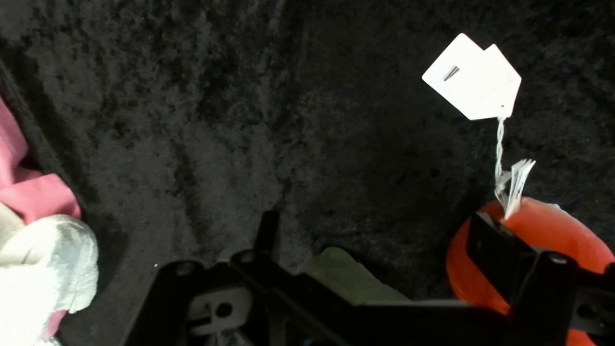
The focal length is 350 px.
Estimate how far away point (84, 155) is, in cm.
25.3
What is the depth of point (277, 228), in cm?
13.7
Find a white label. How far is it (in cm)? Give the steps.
Location: (471, 75)
Edges: (444, 50), (512, 107)
Apparent size = sqrt((512 - 444)^2 + (107 - 50)^2) = 89 px
True size: about 5.3 cm
Depth = focal length * true size / apparent size = 350 * 5.3 / 89 = 20.8 cm
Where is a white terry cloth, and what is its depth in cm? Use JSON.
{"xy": [48, 248], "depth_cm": 21.9}
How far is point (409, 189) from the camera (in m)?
0.229
